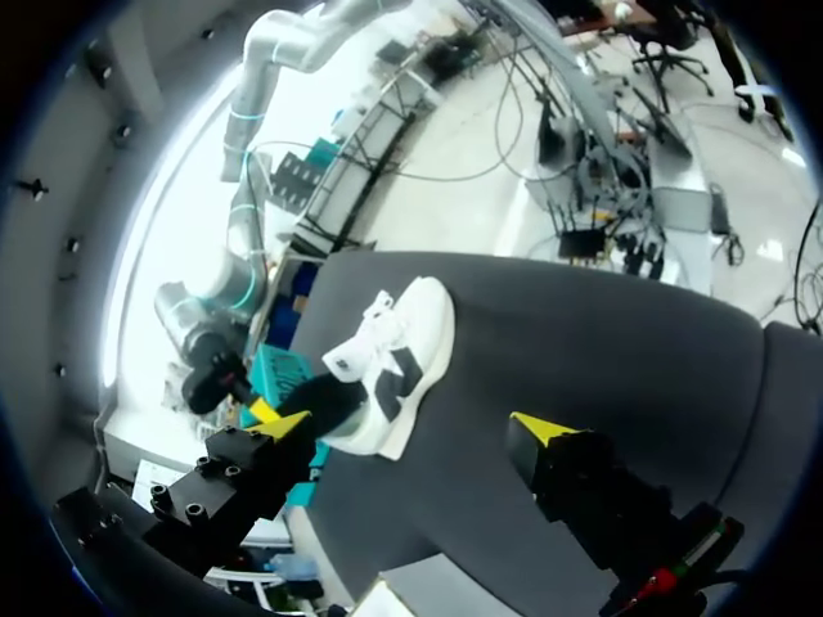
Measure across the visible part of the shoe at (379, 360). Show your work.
True size ≈ 13.4 cm
Endpoints: (345, 342), (430, 387)
Size in pixels = √((430 - 345)² + (387 - 342)²) = 96 px
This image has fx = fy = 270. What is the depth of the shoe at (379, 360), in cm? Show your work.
Distance = focal length × true size / size in pixels = 270 × 13.4 / 96 = 37.7 cm
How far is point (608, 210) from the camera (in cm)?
80.6
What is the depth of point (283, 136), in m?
2.372
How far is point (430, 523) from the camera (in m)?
0.291
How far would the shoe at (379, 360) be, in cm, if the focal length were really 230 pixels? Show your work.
Distance = focal length × true size / size in pixels = 230 × 13.4 / 96 = 32.1 cm
